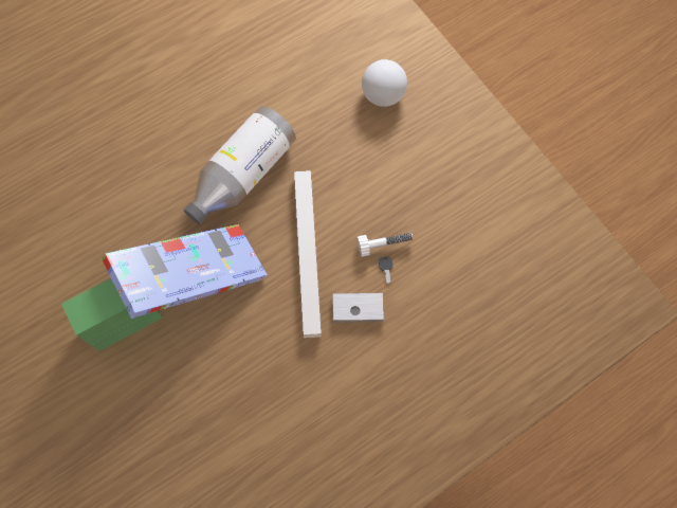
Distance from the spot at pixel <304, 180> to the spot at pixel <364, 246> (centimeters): 13.1
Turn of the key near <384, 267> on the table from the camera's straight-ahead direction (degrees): 9
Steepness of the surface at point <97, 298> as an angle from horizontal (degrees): 0
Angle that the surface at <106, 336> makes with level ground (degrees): 90
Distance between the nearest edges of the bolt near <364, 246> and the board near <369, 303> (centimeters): 5.2
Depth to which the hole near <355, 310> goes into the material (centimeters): 1.2
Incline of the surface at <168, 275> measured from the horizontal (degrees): 35
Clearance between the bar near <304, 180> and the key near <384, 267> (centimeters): 8.6
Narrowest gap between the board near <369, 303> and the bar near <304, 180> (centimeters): 1.7
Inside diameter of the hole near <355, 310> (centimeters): 1.3
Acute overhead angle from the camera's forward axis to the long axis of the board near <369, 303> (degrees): 86
